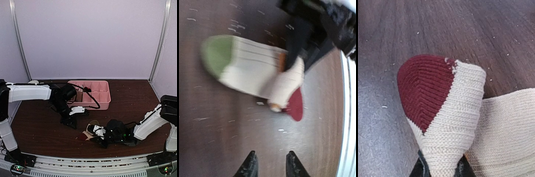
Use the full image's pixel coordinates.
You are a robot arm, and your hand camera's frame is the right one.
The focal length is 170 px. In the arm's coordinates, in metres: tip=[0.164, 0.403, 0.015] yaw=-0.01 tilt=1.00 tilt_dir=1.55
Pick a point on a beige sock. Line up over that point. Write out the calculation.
Beige sock: at (518, 134)
Spot straight below the gripper: (442, 158)
Error right in the picture: about 0.053 m
Error up in the picture: about 0.013 m
Picture right, in the arm's axes = (cos(yaw), sin(yaw)) = (cos(-0.01), sin(-0.01)) = (1.000, -0.010)
Picture up, in the arm's axes = (-sin(yaw), cos(yaw)) = (0.010, 1.000)
Move = error right * picture right + error up * picture up = 0.053 * (1.000, -0.010) + 0.013 * (0.010, 1.000) = (0.053, 0.012) m
Goal = tip + move = (0.164, 0.403) + (0.053, 0.012) = (0.217, 0.415) m
Length of the move = sqrt(0.053^2 + 0.012^2) = 0.054 m
Lined up before the move (within 0.02 m)? 0.054 >= 0.02, so no
